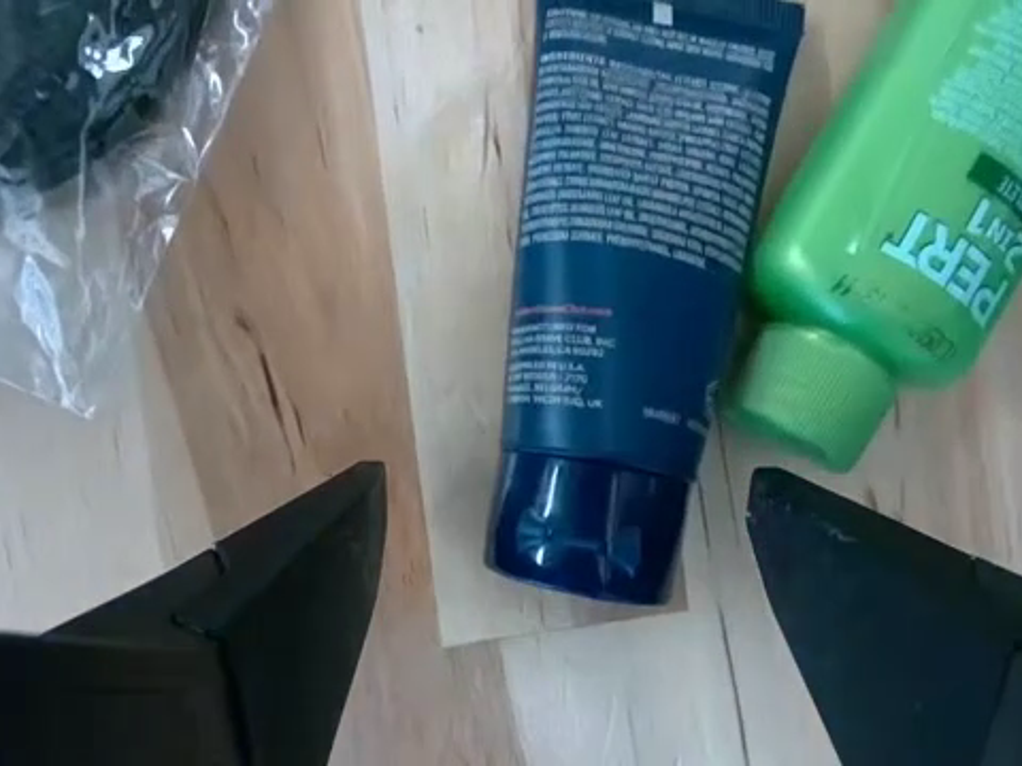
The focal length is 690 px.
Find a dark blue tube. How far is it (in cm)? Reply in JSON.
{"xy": [631, 320], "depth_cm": 9.5}
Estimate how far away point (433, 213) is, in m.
0.115
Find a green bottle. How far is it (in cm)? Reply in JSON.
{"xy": [948, 203], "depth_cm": 9.5}
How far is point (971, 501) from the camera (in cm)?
12.3
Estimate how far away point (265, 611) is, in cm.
6.5
